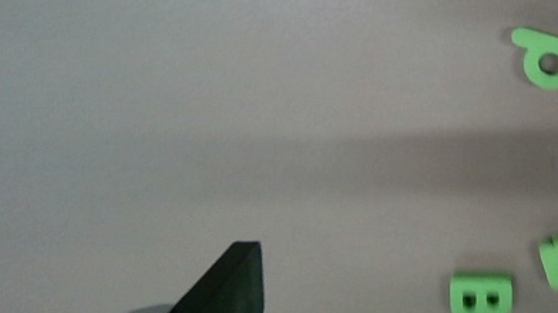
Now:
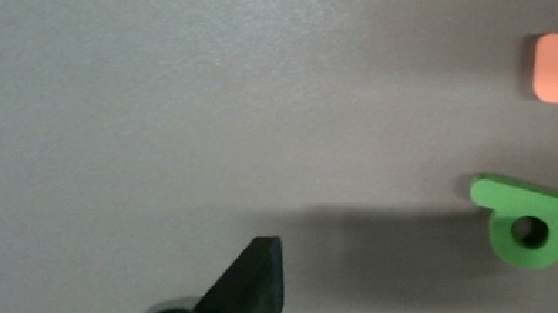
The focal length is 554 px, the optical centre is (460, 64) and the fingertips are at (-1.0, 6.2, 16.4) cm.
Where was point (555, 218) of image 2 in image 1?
out of view
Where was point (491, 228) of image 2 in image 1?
[525, 62]
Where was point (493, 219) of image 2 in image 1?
[527, 55]
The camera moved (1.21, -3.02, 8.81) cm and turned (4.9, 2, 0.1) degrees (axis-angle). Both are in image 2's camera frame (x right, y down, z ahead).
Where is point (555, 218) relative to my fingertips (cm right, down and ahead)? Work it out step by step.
Same point in image 1: out of view, so can't triangulate
Depth: about 16.9 cm
Right of the camera = (x - centre x) * depth / focal length = (555 - 460) * 16.9 / 554 = 2.9 cm
Down from the camera = (y - centre y) * depth / focal length = (218 - 64) * 16.9 / 554 = 4.7 cm
From the fingertips = (right, down, depth) - fingertips = (2.9, 4.7, 16.9) - (-1.0, 6.2, 16.4) = (3.9, -1.5, 0.5) cm
Between the fingers? maybe
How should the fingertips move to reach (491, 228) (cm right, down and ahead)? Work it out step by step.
Same point in image 1: (525, 62)
Lens distortion: small
Corrected for the turn = (525, 62) rotated by (-4.9, -2, -0.1) degrees = (506, 109)
Shift in y = 109 - 228 = -119 px
Pixels from centre = 109 - 64 = 45 px
Depth = (focal length * move down - pixels from centre * move ahead) / shift = (554 * (-3.02) - 45 * 8.81) / (-119) = (-1673.08 - 396.45) / (-119) = -2069.53 / (-119) = 17.4 cm
Right of the camera = (x - centre x) * depth / focal length = (491 - 460) * 17.4 / 554 = 1.0 cm
Down from the camera = (y - centre y) * depth / focal length = (228 - 64) * 17.4 / 554 = 5.2 cm
From the fingertips = (right, down, depth) - fingertips = (1.0, 5.2, 17.4) - (-1.0, 6.2, 16.4) = (2.0, -1.0, 1.0) cm
Between the fingers? maybe
